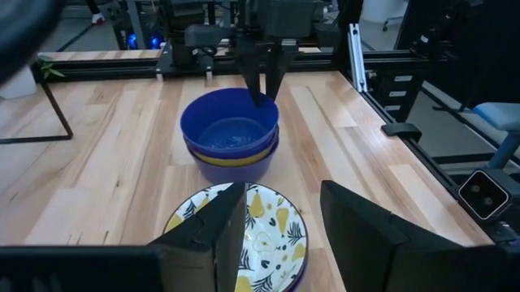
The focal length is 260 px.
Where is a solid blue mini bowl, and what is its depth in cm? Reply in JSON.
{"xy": [228, 126], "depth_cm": 35.8}
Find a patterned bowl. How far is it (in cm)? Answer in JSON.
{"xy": [275, 248], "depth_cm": 24.8}
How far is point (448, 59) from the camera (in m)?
0.647
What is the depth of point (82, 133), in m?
0.421
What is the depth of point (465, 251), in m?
0.041
